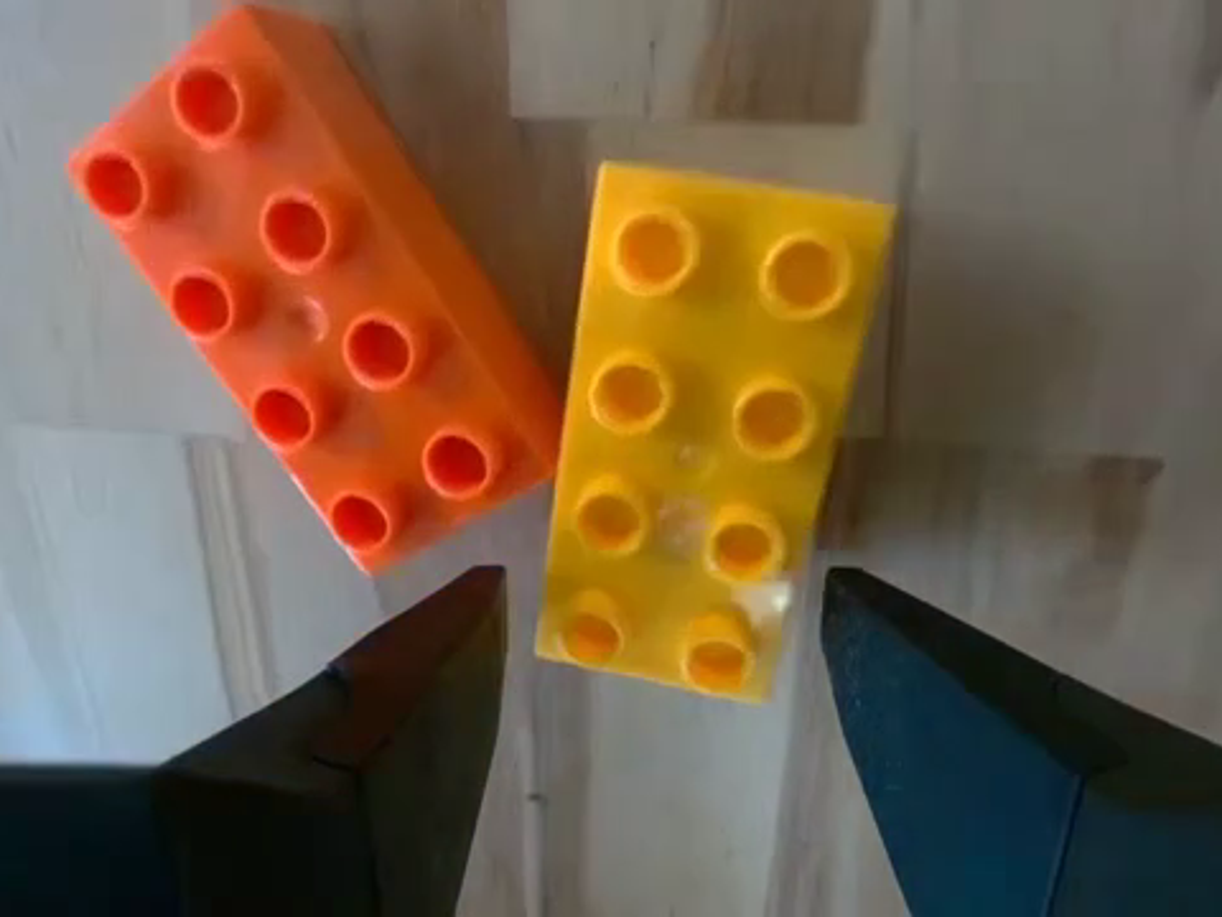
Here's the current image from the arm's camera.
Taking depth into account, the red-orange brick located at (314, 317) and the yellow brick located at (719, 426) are 0.051 meters apart.
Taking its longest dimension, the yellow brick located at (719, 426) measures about 0.062 meters.
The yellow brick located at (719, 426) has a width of 0.031 meters.
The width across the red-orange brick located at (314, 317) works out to 0.036 meters.
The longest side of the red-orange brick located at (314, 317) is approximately 0.062 meters.
